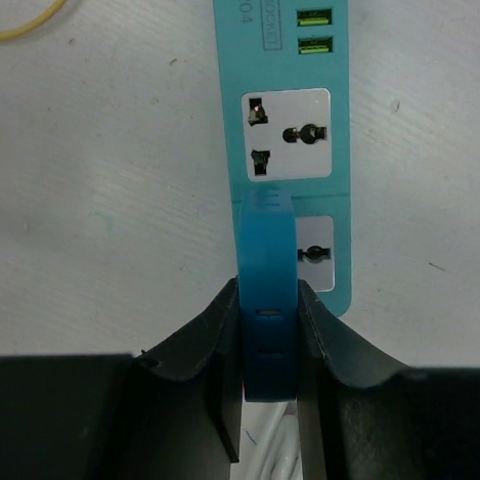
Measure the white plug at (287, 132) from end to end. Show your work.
Real span: about 3.2 cm
Edge pixels: (285, 91), (291, 178)
Span in the image = sqrt((291 - 285)^2 + (178 - 91)^2) = 87 px
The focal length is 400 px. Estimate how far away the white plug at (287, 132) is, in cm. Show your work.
Distance = focal length * real span / span in the image = 400 * 3.2 / 87 = 14.7 cm
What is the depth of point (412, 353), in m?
0.22
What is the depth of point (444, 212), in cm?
19.7
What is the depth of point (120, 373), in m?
0.04
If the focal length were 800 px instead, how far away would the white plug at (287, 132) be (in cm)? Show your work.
Distance = focal length * real span / span in the image = 800 * 3.2 / 87 = 29.4 cm
